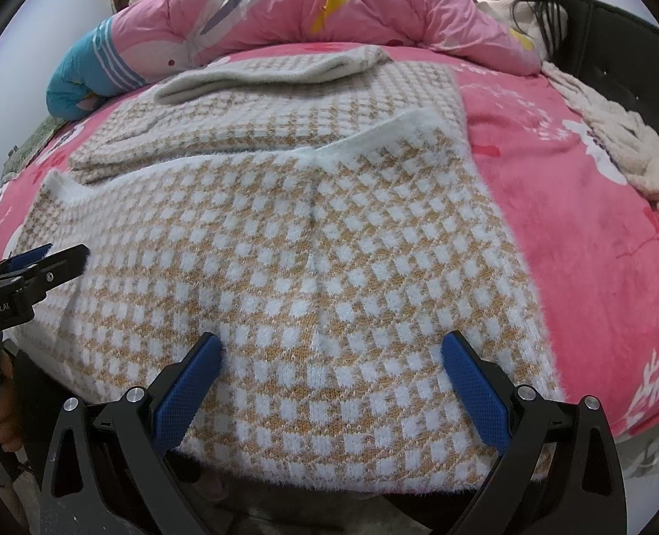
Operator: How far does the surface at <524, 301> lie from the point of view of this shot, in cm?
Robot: 9.0 centimeters
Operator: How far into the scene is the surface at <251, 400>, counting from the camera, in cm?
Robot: 9.1 centimeters
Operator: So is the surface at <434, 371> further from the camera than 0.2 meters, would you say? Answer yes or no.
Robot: no
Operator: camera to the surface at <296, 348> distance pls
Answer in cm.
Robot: 9.8 centimeters
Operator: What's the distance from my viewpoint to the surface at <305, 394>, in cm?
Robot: 9.1 centimeters
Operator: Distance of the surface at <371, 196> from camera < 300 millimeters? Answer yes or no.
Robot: yes
